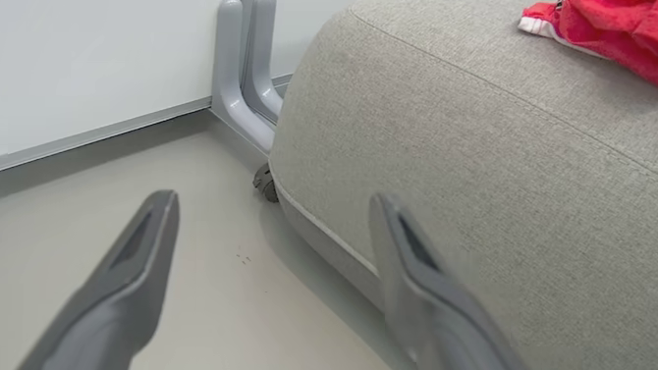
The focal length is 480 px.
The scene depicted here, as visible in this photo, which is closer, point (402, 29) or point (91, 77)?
point (402, 29)

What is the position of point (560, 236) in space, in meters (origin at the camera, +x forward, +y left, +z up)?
(0.369, -0.165, -0.036)

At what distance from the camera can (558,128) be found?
0.37 m

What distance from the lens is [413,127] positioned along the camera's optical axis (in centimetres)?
42.2

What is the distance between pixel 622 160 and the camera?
1.166 feet

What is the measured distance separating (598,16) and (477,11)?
0.342ft

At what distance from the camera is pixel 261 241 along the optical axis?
650 mm

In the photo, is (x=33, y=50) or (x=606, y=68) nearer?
(x=606, y=68)

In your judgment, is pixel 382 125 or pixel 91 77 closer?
pixel 382 125

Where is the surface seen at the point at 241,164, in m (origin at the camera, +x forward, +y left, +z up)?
(0.762, 0.139, 0.034)

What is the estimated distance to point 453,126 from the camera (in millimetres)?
405

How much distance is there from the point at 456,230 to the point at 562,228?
79 millimetres

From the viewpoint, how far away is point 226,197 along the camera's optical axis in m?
0.69

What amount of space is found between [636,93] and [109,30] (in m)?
0.54

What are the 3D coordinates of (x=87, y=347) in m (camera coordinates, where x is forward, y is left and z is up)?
(0.065, 0.034, -0.024)

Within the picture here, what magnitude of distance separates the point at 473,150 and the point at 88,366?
36.8cm

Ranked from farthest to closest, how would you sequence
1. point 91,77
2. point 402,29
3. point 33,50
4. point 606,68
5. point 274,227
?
1. point 274,227
2. point 91,77
3. point 33,50
4. point 402,29
5. point 606,68

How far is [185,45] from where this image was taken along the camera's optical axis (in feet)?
2.16

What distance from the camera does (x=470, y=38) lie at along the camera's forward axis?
0.43 metres

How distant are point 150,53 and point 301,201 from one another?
29.8 cm

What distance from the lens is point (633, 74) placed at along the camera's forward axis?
0.40 m

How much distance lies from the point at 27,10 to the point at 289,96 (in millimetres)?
299

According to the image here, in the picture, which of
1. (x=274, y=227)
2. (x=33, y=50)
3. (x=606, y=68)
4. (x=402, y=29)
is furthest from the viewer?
(x=274, y=227)
